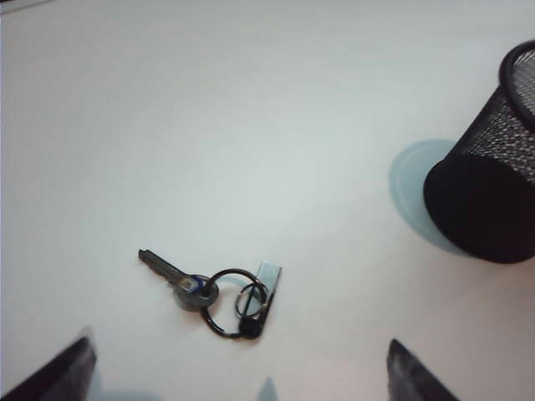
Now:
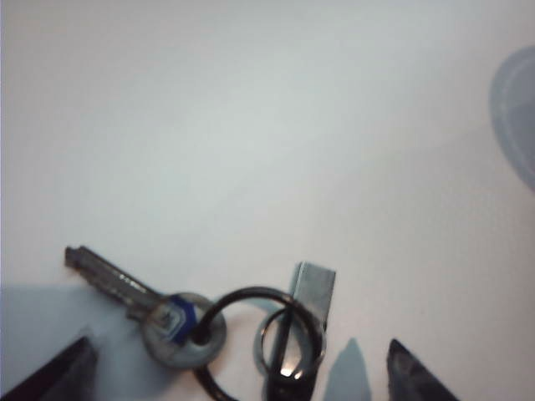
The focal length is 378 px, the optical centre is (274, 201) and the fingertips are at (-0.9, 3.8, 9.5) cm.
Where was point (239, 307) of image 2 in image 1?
[226, 284]
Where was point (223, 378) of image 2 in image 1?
[216, 319]
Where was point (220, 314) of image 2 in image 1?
[215, 283]
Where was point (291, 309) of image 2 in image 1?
[254, 283]
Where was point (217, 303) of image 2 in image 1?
[214, 276]
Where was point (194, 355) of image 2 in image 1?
[201, 301]
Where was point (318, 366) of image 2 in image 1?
[265, 312]
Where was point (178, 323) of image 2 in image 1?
[193, 287]
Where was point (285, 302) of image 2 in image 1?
[250, 277]
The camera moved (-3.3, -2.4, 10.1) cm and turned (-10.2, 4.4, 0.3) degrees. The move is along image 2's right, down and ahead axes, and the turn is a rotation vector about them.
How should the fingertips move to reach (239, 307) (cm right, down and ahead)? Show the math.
Match in image 1: (226, 284)
Lens distortion: small
With the camera's turn undone = (226, 284) rotated by (10.2, -4.4, -0.3) degrees = (198, 216)
Parallax in y = 216 - 307 = -91 px
Pixels from centre = 216 - 201 = 15 px
Depth = (focal length * move down - pixels from centre * move ahead) / parallax = (378 * (-2.4) - 15 * 10.1) / (-91) = (-907.2 - 151.5) / (-91) = -1058.7 / (-91) = 11.6 cm
Right of the camera = (x - centre x) * depth / focal length = (239 - 274) * 11.6 / 378 = -1.1 cm
Down from the camera = (y - centre y) * depth / focal length = (307 - 201) * 11.6 / 378 = 3.3 cm
From the fingertips = (right, down, depth) - fingertips = (-1.1, 3.3, 11.6) - (-0.9, 3.8, 9.5) = (-0.2, -0.5, 2.1) cm
Between the fingers? no
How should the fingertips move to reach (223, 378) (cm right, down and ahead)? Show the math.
Match in image 1: (216, 319)
Lens distortion: small
With the camera's turn undone = (216, 319) rotated by (10.2, -4.4, -0.3) degrees = (189, 250)
Parallax in y = 250 - 378 = -128 px
Pixels from centre = 250 - 201 = 49 px
Depth = (focal length * move down - pixels from centre * move ahead) / parallax = (378 * (-2.4) - 49 * 10.1) / (-128) = (-907.2 - 494.9) / (-128) = -1402.1 / (-128) = 11.0 cm
Right of the camera = (x - centre x) * depth / focal length = (223 - 274) * 11.0 / 378 = -1.5 cm
Down from the camera = (y - centre y) * depth / focal length = (378 - 201) * 11.0 / 378 = 5.2 cm
From the fingertips = (right, down, depth) - fingertips = (-1.5, 5.2, 11.0) - (-0.9, 3.8, 9.5) = (-0.6, 1.4, 1.5) cm
Between the fingers? maybe
